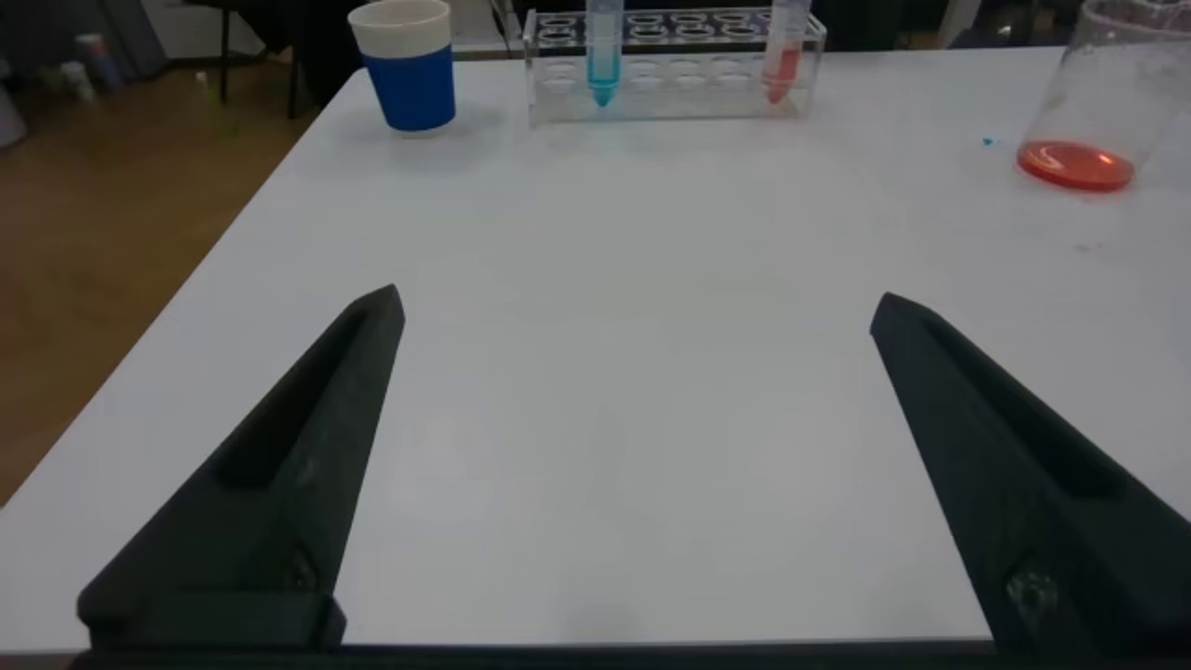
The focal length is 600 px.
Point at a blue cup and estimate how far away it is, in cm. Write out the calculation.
Pixel: (399, 26)
Edges: (370, 69), (451, 64)
Span in pixels = sqrt((451 - 370)^2 + (69 - 64)^2) = 81 px
Physical span ≈ 6.2 cm
Depth = focal length * physical span / span in pixels = 600 * 6.2 / 81 = 45.9 cm
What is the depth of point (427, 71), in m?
0.459
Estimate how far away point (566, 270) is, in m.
0.364
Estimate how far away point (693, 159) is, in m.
0.460
